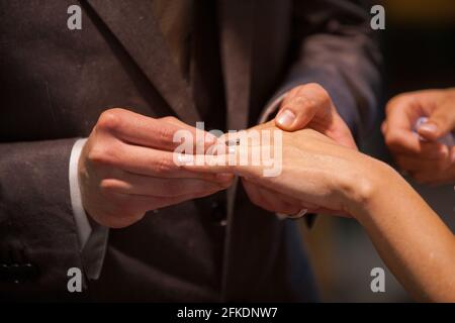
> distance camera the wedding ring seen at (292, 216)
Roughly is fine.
~58 cm
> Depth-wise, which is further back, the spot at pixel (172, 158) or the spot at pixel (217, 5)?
the spot at pixel (217, 5)
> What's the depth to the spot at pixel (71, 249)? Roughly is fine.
~55 cm
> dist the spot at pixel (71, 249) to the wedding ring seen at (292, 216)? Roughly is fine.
~16 cm
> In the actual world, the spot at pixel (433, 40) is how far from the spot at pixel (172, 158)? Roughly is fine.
~30 cm
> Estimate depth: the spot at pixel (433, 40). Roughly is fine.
~69 cm
